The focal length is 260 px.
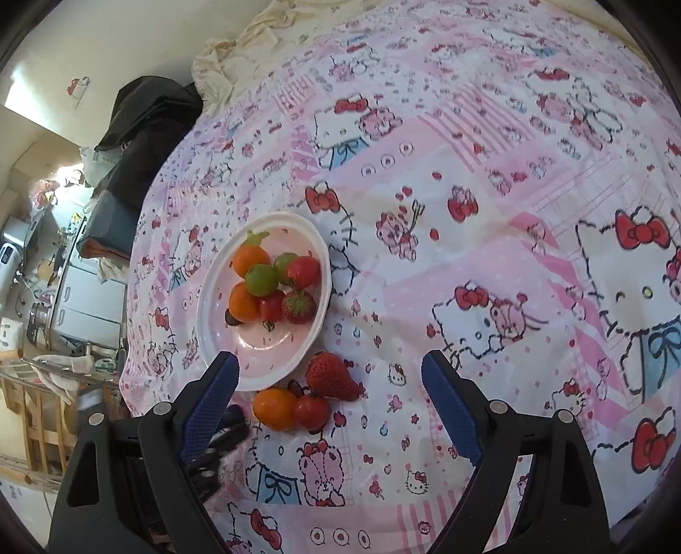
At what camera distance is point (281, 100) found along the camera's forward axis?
1.340 feet

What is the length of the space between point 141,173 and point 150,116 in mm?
410

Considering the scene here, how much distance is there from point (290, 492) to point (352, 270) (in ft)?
0.697

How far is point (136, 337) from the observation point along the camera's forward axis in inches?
16.19

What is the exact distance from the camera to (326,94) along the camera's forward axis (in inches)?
13.07

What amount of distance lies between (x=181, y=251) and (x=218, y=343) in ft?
0.719

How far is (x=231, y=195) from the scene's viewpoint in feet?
1.263

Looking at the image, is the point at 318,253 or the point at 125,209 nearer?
the point at 318,253

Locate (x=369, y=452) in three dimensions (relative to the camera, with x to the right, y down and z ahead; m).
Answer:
(0.030, 0.128, 0.167)

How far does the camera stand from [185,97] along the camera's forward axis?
0.825 m

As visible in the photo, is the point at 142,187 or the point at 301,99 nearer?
the point at 301,99

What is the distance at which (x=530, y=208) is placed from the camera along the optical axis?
0.146 m

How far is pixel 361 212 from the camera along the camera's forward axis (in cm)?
24.0

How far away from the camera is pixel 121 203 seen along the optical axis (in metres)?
0.516

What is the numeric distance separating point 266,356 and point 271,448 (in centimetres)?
9.5

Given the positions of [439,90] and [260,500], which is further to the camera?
[439,90]

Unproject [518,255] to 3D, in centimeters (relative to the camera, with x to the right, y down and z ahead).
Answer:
(13.2, -2.0, 14.9)

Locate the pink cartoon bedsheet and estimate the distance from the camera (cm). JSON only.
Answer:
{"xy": [490, 205], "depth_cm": 16.8}
